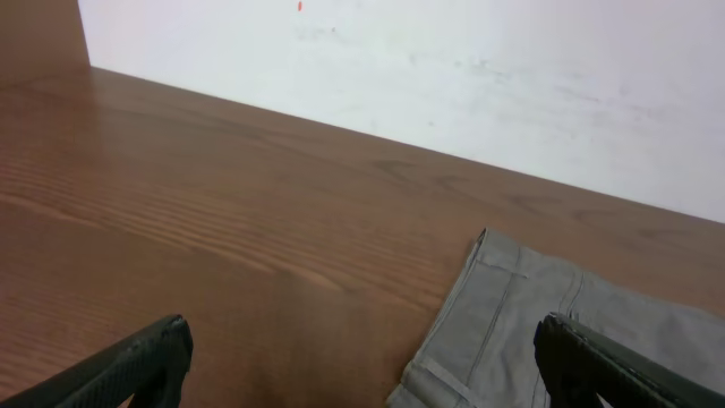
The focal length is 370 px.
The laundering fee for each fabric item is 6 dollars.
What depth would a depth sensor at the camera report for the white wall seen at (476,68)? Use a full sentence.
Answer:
The white wall seen at (476,68) lies at roughly 52.6 cm from the camera.
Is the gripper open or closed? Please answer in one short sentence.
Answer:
The gripper is open.
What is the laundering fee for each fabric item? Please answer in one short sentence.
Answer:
The laundering fee is 6 dollars per fabric item.
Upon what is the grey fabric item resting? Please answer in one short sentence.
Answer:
The grey fabric item is resting on a brown wood-grain surface.
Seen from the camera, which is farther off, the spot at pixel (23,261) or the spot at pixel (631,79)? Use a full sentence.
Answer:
Depth comparison of the spot at pixel (23,261) and the spot at pixel (631,79): the farther is the spot at pixel (631,79).
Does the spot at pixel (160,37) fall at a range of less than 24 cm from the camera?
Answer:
nope
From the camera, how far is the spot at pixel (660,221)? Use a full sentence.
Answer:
From the viewpoint of this photo, the spot at pixel (660,221) is 55.9 cm away.
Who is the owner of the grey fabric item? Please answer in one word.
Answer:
Unknown.
